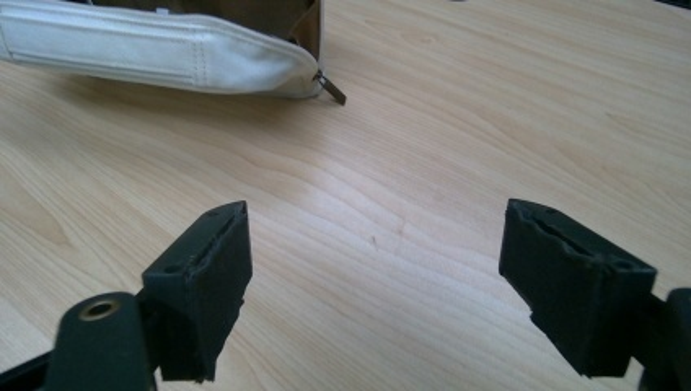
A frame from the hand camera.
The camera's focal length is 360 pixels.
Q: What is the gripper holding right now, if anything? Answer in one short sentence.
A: The gripper isn't holding anything; its jaws are open and empty.
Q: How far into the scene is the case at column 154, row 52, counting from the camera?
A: Roughly 19.3 centimeters.
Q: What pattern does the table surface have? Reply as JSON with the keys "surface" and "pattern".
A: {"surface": "table", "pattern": "wood grain"}
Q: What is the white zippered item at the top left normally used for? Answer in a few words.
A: Holding and carrying small items
